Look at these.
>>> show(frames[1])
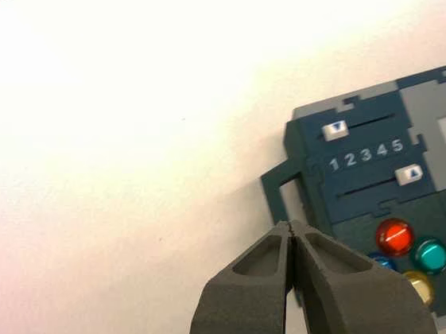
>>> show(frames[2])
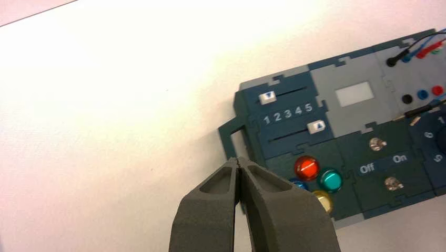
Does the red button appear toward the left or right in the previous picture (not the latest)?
right
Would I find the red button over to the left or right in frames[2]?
right
